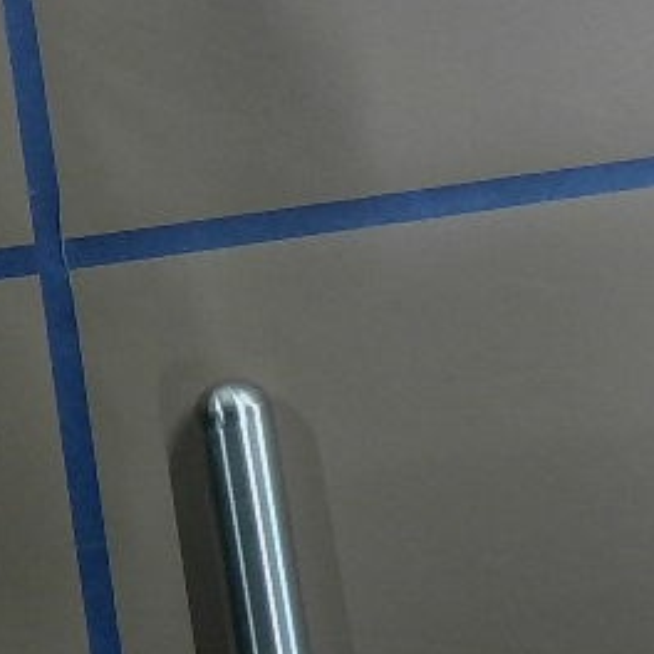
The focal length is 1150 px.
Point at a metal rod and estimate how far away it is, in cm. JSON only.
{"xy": [248, 481], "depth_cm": 34.9}
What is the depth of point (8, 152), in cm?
36.8
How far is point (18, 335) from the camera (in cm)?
36.6
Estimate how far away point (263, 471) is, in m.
0.351
